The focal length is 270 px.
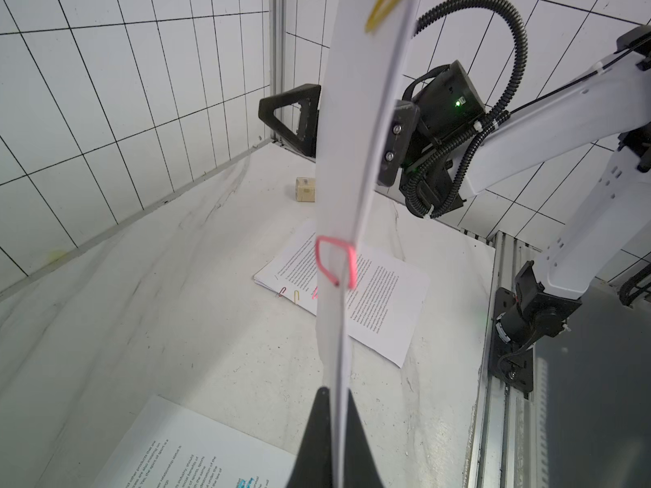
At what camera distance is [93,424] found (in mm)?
339

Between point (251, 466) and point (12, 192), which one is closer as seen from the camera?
point (251, 466)

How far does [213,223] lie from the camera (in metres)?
0.590

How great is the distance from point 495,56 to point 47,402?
0.862 m

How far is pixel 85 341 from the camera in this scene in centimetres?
40.0

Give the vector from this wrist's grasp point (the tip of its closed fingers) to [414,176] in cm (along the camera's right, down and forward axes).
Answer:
(10.7, -12.7, 23.6)

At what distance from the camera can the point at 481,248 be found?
2.187 ft

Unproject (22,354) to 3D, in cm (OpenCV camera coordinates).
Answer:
(-41.2, 14.1, 37.9)

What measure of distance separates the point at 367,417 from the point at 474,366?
213mm

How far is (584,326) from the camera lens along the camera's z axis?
1.812ft

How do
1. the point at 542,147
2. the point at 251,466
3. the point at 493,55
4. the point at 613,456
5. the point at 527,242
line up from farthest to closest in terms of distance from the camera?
the point at 527,242 > the point at 493,55 > the point at 613,456 > the point at 251,466 > the point at 542,147

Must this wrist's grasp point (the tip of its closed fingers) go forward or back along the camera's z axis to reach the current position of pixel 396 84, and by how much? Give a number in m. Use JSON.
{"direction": "back", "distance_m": 0.036}

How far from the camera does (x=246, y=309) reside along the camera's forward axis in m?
0.470

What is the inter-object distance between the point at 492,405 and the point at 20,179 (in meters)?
0.791

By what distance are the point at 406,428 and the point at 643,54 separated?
1.532 feet

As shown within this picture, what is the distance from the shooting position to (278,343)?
17.26 inches

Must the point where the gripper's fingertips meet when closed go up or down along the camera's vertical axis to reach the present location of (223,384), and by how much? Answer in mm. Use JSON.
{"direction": "down", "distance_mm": 136}

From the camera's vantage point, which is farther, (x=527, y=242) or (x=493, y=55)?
(x=527, y=242)

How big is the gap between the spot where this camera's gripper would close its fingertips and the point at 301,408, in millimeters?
334

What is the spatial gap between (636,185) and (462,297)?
323mm

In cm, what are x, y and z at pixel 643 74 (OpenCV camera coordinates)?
(26.8, -13.4, 22.6)

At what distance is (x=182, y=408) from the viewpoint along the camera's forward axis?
1.191ft

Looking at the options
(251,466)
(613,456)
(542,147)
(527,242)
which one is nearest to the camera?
(542,147)

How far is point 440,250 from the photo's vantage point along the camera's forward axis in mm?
642

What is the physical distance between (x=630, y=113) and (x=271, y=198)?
592mm

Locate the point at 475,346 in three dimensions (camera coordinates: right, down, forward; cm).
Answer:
(27.1, 17.3, 48.9)

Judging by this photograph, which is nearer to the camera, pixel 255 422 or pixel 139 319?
pixel 255 422
